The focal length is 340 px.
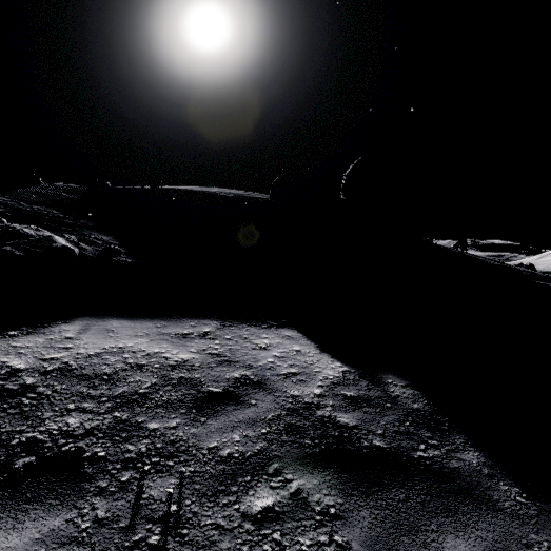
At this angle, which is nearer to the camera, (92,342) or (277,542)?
(277,542)

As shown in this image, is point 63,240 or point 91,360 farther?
point 63,240

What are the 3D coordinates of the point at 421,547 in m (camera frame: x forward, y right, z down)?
(1.98, 0.87, 1.65)

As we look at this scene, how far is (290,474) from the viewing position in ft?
7.65

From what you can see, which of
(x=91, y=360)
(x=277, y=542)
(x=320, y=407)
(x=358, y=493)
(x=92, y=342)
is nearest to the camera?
(x=277, y=542)

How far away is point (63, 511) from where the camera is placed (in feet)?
6.07

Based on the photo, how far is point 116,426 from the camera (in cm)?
252

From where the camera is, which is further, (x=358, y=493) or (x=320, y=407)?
(x=320, y=407)

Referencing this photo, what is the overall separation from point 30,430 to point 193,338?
6.51 feet

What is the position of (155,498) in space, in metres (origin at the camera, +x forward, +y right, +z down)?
(2.01, -0.76, 1.42)

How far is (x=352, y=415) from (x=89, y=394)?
7.71ft

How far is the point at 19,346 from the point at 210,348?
79.2 inches

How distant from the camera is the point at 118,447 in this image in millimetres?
2337

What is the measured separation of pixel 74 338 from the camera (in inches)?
147

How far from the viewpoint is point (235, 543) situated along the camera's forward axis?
1834mm

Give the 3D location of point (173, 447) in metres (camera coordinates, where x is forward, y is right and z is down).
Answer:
(2.41, -0.76, 1.30)

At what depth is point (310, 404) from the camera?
3.11 meters

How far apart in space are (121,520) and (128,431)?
0.72 metres

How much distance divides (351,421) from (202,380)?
1433mm

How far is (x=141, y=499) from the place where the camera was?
1988mm

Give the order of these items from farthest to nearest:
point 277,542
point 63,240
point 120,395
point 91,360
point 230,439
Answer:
point 63,240 → point 91,360 → point 120,395 → point 230,439 → point 277,542

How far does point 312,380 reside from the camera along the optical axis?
347 cm

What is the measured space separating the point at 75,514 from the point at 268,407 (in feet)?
5.24
